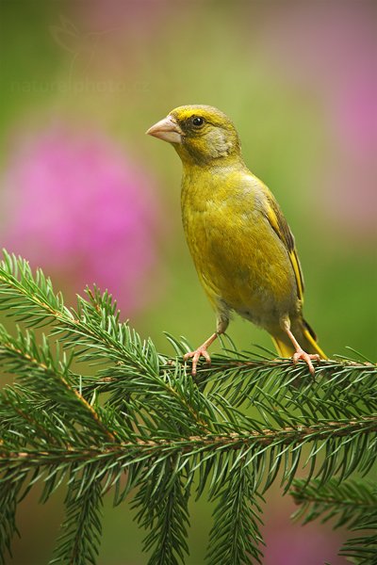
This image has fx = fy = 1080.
need width of the bird
Report lengths in cm. Answer: ~4.0 cm
At what distance from the camera does the bird appear? Report lengths in cm. Answer: ~42.5 cm
